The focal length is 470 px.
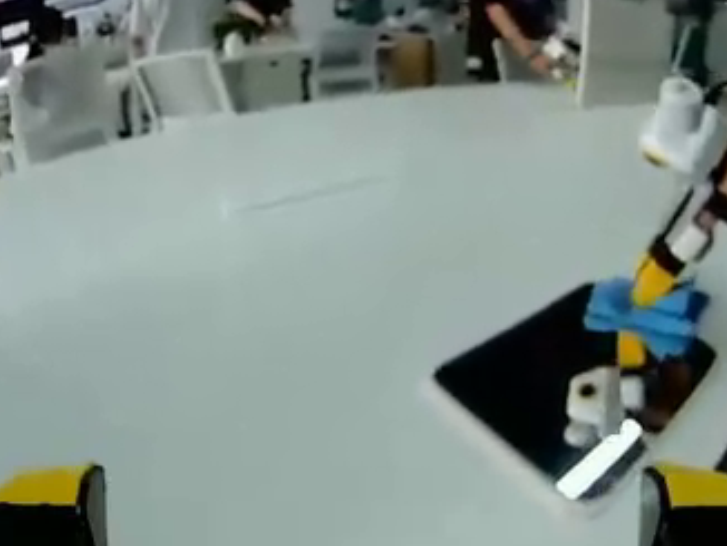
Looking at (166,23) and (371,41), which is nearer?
(166,23)

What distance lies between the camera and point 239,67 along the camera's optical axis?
9.009 feet

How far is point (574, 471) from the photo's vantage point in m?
0.266

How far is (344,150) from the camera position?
85.4 centimetres

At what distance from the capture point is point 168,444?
0.976 feet

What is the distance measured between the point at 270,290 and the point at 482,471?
27.1 centimetres

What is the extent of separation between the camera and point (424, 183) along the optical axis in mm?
701

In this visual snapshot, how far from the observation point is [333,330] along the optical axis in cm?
40.7

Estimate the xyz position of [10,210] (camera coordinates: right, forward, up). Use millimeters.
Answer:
(-646, 686, 110)

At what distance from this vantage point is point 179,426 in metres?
0.311

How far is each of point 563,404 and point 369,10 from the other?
435.9 cm

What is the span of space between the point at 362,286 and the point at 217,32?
322.5 centimetres

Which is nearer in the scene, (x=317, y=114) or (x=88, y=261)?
(x=88, y=261)

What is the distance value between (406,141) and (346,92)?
2.675 meters

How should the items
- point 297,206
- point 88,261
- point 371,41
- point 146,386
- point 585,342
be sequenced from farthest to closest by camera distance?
point 371,41 > point 297,206 > point 88,261 > point 585,342 > point 146,386

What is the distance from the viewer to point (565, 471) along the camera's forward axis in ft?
0.876

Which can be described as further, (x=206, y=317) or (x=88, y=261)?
(x=88, y=261)

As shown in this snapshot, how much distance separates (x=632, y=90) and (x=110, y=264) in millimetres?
1566

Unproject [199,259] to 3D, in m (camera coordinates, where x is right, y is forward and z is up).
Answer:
(-0.187, 0.519, 0.015)

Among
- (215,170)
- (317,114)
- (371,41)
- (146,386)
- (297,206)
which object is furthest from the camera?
(371,41)

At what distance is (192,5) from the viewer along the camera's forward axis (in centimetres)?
206.2

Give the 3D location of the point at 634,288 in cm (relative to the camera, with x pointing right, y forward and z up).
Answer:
(25.1, 38.8, -1.6)

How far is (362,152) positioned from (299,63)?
2.438 metres
